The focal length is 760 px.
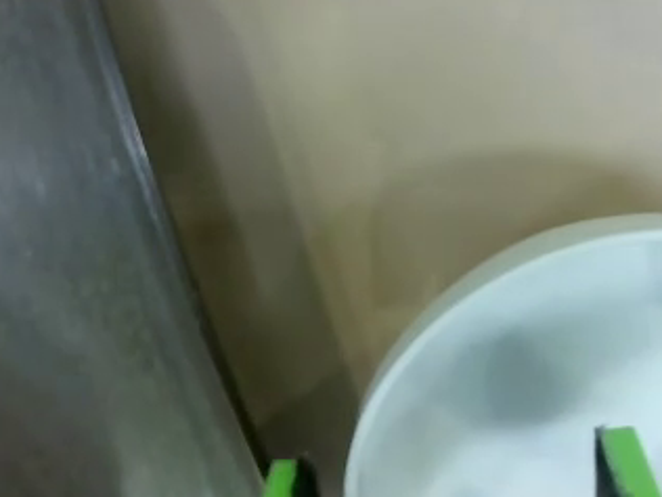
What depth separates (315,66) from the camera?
156 millimetres

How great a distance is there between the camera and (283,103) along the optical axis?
6.28 inches

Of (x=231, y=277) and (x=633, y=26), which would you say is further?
(x=231, y=277)

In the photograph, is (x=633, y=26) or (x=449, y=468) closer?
(x=633, y=26)

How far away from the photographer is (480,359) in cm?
17.2

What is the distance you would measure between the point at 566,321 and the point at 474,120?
2.01 inches

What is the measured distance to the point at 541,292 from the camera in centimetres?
16.4

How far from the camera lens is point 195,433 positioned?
18.9cm

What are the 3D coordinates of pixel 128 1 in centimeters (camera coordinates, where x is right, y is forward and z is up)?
(-4.5, 15.4, 5.2)

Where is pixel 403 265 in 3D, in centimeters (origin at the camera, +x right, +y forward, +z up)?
(1.6, 17.0, -0.4)

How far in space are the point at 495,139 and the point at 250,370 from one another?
8.0 centimetres

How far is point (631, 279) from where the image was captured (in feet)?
0.526

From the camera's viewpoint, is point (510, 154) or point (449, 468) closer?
point (510, 154)

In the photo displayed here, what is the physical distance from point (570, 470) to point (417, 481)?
0.041 metres

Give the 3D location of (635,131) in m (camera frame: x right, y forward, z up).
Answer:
(0.066, 0.154, 0.025)

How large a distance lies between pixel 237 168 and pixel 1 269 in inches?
2.66

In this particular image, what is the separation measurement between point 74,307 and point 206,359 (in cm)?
3.5

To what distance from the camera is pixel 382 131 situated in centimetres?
16.0

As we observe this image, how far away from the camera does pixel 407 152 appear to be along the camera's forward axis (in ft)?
0.527

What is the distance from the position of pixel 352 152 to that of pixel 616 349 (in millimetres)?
77

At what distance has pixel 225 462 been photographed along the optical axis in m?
0.191
